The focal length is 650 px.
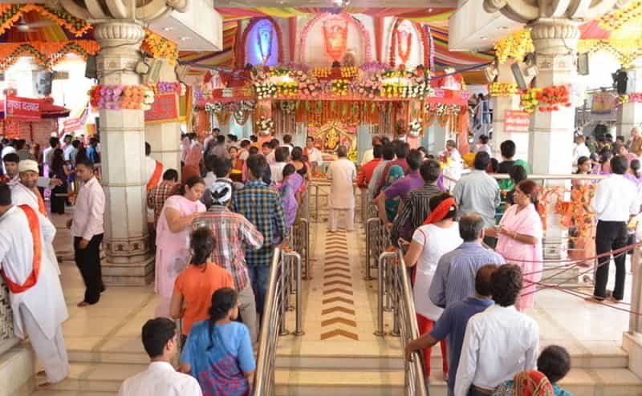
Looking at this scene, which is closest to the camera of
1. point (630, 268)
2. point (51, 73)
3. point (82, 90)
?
point (630, 268)

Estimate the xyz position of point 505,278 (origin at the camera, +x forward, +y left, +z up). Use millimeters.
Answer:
(3016, -859, -376)

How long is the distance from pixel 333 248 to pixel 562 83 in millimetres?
3812

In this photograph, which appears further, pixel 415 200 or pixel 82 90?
pixel 82 90

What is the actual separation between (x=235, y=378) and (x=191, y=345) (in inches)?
11.8

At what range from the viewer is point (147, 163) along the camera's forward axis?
798cm

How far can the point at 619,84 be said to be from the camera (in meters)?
11.9

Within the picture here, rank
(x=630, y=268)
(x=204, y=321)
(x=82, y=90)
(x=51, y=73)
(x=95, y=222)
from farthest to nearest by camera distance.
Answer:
(x=82, y=90), (x=51, y=73), (x=630, y=268), (x=95, y=222), (x=204, y=321)

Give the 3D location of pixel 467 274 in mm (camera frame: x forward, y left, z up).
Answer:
(3764, -852, -446)

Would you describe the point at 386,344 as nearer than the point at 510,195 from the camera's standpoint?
Yes

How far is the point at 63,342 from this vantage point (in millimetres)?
5105

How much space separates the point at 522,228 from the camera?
516 centimetres

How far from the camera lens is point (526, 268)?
5.30 meters

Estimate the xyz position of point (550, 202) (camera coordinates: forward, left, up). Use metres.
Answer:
(7.29, -2.59, -0.05)

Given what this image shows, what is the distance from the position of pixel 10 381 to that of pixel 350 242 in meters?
5.81

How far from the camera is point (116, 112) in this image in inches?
277

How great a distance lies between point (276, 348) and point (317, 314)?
39.0 inches

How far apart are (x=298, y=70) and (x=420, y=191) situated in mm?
8912

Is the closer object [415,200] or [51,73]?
[415,200]

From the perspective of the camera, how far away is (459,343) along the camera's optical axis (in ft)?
10.7

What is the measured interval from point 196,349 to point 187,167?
11.9 feet

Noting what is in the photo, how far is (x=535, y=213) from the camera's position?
5.17m

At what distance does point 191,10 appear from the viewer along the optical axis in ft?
28.3
